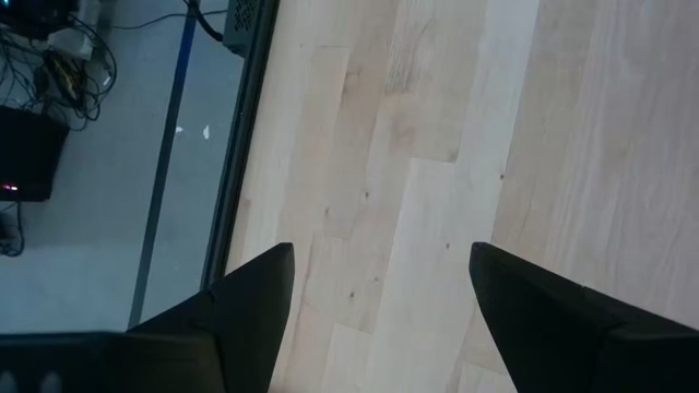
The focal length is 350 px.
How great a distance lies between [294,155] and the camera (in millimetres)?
426

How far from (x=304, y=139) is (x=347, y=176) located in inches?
2.90

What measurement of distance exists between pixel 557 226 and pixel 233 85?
1493mm

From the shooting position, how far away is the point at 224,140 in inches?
60.21

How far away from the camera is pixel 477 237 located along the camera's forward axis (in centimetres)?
34.5

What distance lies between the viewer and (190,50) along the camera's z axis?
5.376ft

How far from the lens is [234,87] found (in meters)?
1.525

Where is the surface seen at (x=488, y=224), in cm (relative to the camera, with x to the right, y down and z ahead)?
(13.2, 2.4, 34.2)

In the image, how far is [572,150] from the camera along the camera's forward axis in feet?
1.048

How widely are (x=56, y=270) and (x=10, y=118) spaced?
0.815m

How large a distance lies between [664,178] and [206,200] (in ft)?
5.062

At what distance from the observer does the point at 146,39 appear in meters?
1.753

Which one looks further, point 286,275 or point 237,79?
point 237,79

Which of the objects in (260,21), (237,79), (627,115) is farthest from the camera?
(237,79)

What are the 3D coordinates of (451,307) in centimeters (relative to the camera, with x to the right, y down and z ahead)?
(9.8, 10.7, 35.0)

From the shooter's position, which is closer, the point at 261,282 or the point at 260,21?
the point at 261,282

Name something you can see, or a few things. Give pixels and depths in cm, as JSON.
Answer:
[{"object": "table", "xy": [438, 130], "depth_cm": 36.6}]

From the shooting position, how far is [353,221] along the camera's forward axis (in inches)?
15.49
